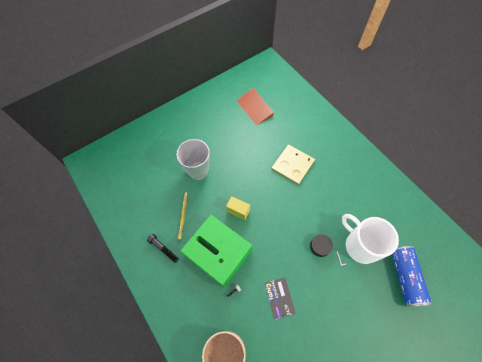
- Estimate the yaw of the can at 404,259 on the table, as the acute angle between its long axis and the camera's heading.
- 3 deg
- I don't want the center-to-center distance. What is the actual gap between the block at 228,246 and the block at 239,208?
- 0.043 metres
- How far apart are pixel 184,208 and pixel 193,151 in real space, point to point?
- 0.159 metres
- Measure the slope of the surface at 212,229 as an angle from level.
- 0 deg
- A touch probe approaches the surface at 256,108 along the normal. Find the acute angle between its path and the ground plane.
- 72 deg
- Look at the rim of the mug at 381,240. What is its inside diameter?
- 0.083 metres
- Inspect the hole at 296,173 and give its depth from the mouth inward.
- 0.006 metres
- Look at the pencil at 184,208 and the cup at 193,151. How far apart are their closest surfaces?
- 0.041 metres
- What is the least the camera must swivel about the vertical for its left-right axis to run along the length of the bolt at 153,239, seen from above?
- 39 deg
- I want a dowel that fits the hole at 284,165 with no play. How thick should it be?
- 0.028 metres
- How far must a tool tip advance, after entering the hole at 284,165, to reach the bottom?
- 0.004 metres
